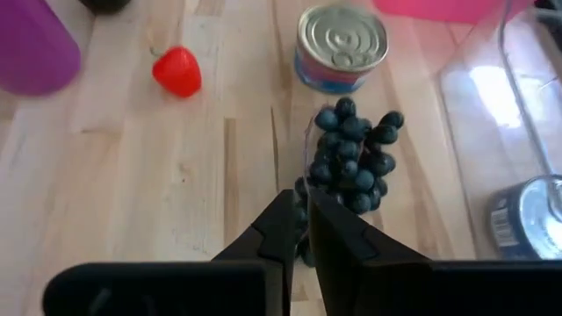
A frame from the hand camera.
If the small red tomato at pixel column 176, row 73 slid into the dark fruit at pixel column 327, row 121, which way would the dark fruit at pixel column 327, row 121 get knocked from the camera's view, left or right?
A: left
B: right

B

Would a leftward swipe starting at the dark fruit at pixel column 327, row 121, as seen by the camera, head toward the small red tomato at pixel column 176, row 73?
A: no
B: yes

B

Reading the photo row by row from the bottom, which of the small red tomato at pixel column 176, row 73 or the dark fruit at pixel column 327, row 121 would you reach first?
A: the dark fruit
B: the small red tomato

A

